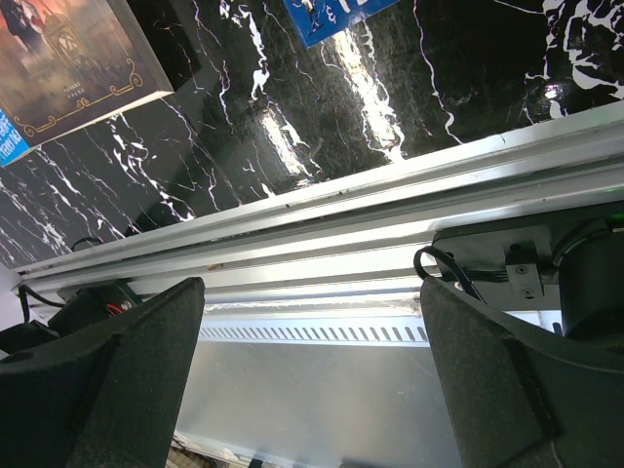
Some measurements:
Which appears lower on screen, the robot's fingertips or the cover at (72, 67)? the robot's fingertips
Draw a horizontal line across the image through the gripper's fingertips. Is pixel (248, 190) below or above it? above
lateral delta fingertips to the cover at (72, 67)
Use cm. left: 16.2
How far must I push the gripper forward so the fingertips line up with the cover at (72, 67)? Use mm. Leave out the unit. 173
